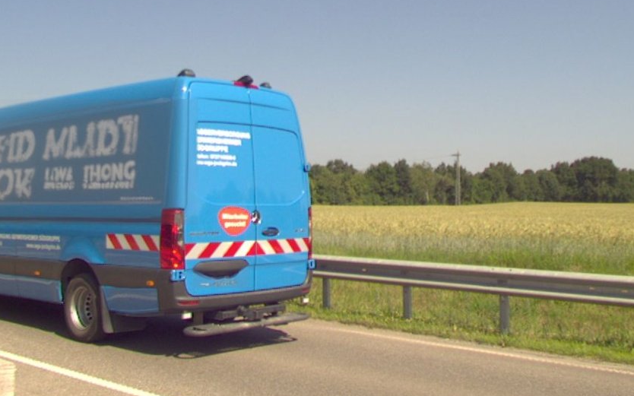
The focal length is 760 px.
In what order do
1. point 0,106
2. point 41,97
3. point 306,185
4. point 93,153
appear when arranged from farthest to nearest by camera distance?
point 0,106 → point 41,97 → point 93,153 → point 306,185

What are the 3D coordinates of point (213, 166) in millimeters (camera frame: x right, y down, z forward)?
(-880, -256, 6411)

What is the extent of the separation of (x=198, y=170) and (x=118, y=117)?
4.48 ft

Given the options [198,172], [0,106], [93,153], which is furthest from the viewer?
[0,106]

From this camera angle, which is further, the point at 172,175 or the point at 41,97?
the point at 41,97

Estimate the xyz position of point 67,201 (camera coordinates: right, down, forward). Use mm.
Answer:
(-2580, 38, 7827)

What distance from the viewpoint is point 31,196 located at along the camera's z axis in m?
8.21

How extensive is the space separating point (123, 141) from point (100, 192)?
555 millimetres

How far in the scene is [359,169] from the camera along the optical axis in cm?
743

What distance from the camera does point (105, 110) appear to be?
7489 mm

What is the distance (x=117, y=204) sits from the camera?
7606 millimetres

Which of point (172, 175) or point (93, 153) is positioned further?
point (93, 153)

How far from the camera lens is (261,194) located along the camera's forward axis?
653 centimetres

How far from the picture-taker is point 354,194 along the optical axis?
24.9ft

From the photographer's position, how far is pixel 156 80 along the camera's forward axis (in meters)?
7.00

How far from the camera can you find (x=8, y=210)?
854 centimetres

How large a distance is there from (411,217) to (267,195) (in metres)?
3.10

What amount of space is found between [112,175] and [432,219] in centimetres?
379

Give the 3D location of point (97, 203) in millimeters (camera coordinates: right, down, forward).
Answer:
(-2143, 47, 7403)

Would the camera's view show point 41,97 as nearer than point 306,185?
No

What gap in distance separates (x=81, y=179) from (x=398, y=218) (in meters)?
3.77

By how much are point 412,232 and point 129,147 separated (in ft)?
12.2

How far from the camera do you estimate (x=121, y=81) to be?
7.38m
